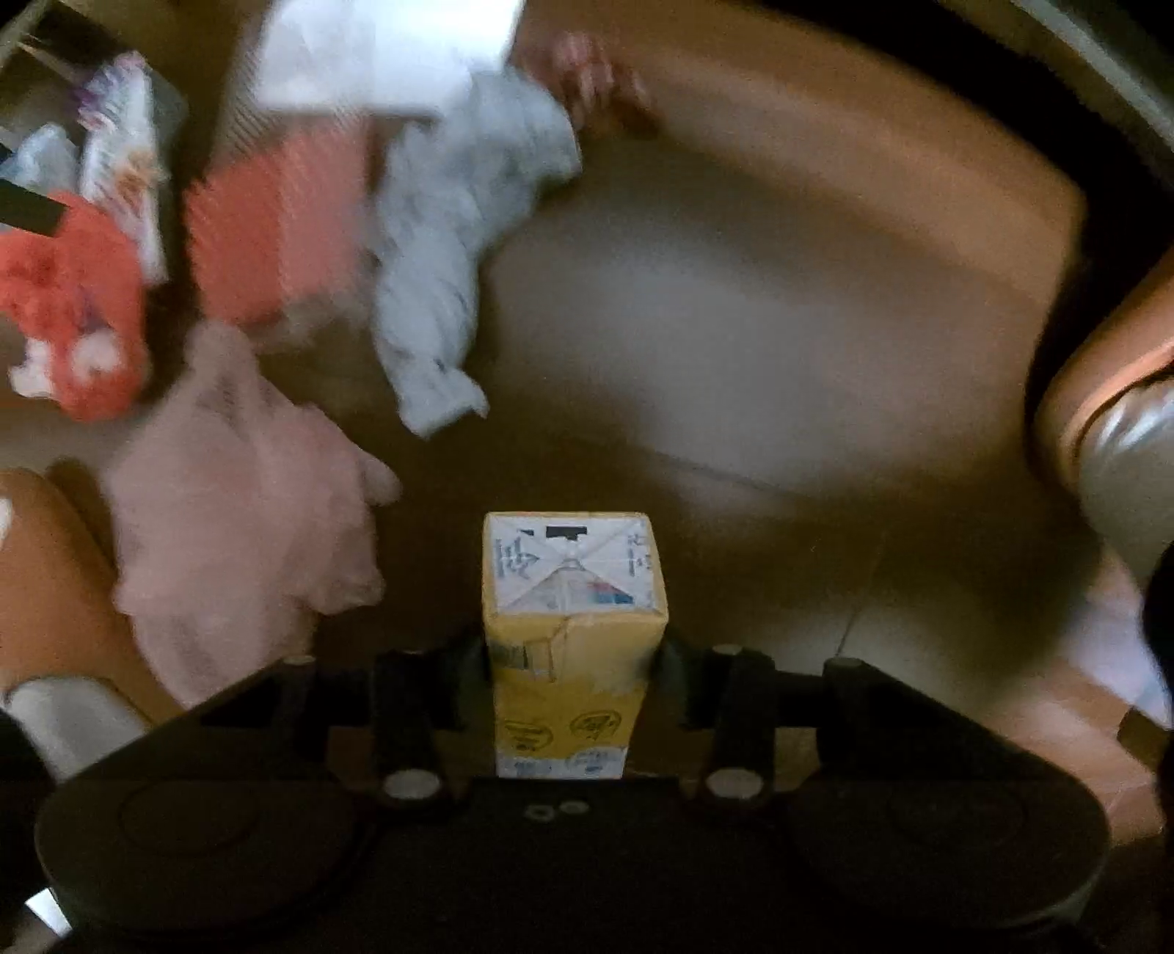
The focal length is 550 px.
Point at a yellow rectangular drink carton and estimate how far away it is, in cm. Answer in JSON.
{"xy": [573, 617], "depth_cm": 10.9}
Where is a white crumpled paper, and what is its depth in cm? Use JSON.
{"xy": [456, 243], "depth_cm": 19.1}
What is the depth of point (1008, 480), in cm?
21.8
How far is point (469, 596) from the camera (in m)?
0.228
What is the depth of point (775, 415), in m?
0.215
